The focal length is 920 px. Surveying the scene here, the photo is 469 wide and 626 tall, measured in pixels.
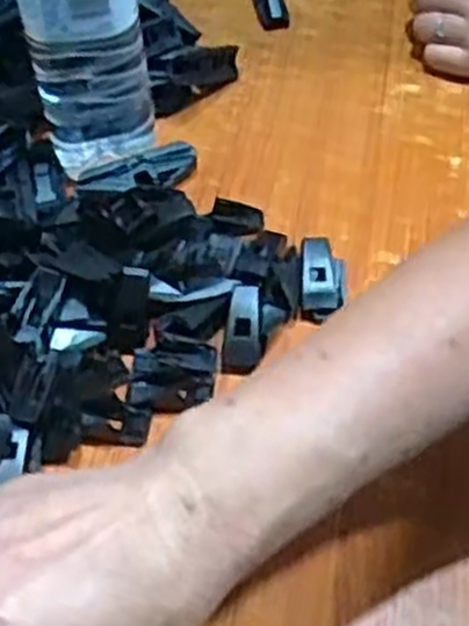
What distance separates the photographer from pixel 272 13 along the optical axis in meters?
0.646

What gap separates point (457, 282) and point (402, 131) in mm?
259

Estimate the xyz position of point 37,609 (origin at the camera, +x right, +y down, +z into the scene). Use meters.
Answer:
(-0.062, 0.092, 0.301)

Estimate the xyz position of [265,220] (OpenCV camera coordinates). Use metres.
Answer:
(0.018, -0.053, 0.521)

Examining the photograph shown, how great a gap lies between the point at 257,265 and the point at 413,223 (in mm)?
101

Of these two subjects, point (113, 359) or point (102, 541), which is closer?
point (102, 541)

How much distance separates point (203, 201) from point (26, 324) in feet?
0.455

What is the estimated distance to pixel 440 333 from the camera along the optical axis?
32.5 cm

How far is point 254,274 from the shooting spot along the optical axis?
471 millimetres

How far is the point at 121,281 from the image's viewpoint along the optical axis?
45.9 centimetres

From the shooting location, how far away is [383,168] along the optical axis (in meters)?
0.546

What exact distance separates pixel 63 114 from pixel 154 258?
10.6 centimetres

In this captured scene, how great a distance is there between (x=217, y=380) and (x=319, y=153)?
181 millimetres

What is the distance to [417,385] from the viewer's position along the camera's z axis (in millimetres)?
323

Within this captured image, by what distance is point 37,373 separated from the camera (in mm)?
435

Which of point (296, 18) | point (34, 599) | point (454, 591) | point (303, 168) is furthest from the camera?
point (296, 18)

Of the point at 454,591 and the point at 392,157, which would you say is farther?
the point at 392,157

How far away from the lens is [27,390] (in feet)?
1.410

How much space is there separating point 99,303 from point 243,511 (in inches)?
7.00

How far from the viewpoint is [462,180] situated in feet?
1.756

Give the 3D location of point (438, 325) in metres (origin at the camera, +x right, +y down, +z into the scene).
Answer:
(0.072, 0.004, 0.327)

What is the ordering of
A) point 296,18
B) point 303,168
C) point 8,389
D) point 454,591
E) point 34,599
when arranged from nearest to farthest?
point 34,599, point 454,591, point 8,389, point 303,168, point 296,18

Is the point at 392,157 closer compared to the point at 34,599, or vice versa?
the point at 34,599
